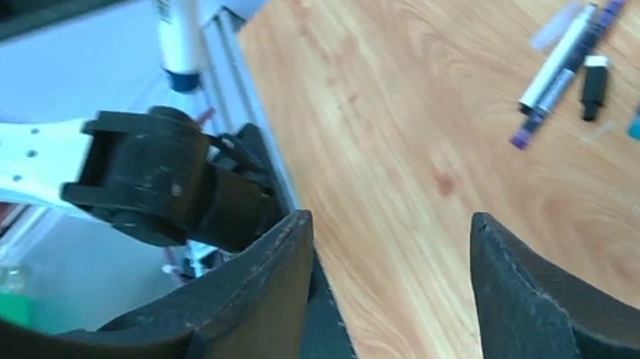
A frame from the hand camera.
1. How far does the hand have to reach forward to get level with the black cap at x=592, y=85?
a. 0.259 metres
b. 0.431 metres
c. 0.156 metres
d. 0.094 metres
c.
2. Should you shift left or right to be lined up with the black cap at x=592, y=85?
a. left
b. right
b.
